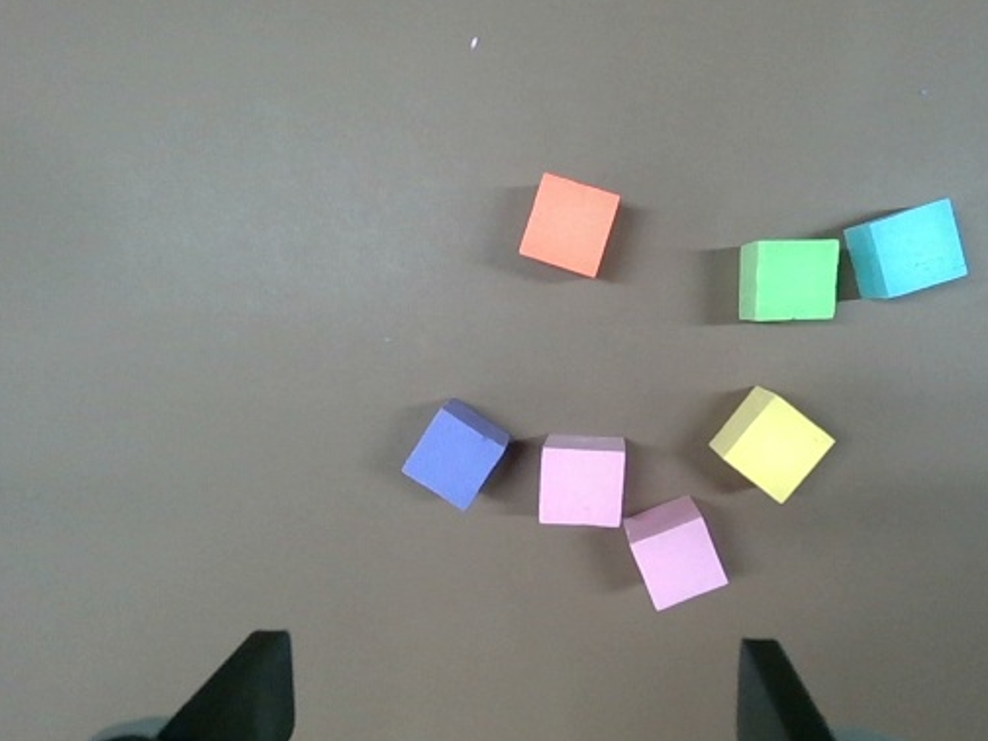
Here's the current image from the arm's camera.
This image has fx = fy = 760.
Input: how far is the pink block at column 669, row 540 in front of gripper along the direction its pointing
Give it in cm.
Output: 41.5
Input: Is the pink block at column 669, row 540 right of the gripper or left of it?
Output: right
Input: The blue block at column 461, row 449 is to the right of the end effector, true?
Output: no
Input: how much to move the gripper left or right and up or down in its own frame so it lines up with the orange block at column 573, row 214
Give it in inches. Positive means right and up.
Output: (0.6, 6.2)
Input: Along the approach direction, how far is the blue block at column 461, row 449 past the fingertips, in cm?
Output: 41.8
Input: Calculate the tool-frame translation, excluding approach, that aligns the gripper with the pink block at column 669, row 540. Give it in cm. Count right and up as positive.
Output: (9.0, -8.9)
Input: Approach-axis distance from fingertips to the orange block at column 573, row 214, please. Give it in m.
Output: 0.411
